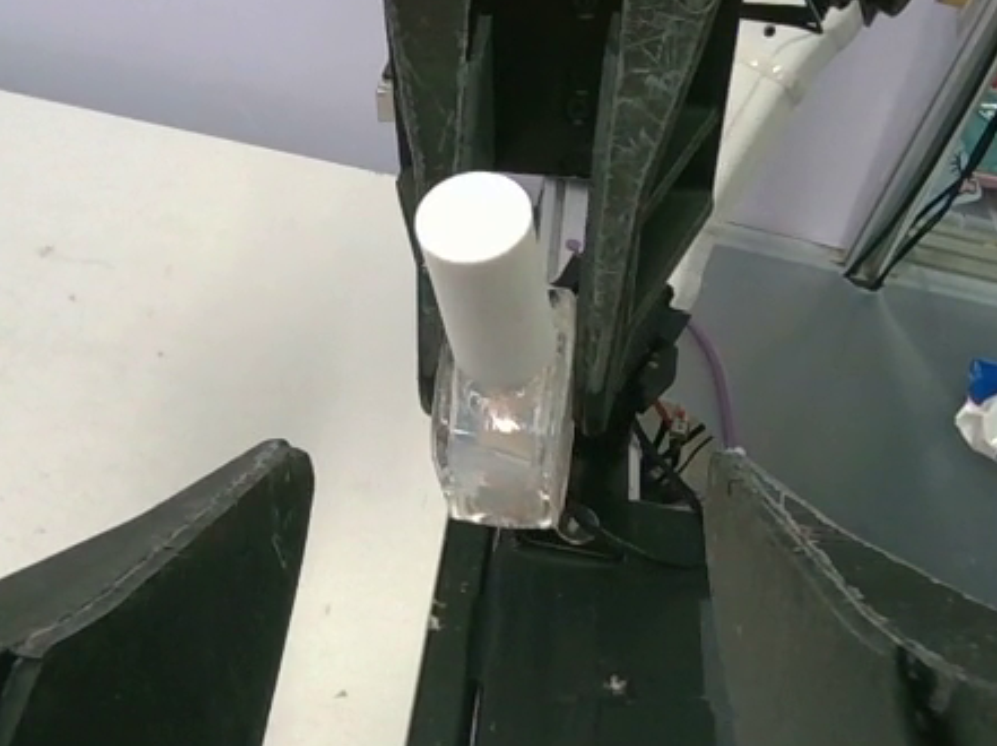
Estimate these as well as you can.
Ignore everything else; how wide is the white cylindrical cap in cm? ~1.5 cm
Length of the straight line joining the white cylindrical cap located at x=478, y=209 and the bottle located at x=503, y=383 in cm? ~3.0 cm
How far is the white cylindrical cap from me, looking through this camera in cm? ~12.7 cm
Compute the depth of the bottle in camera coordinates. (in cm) ~14.7 cm
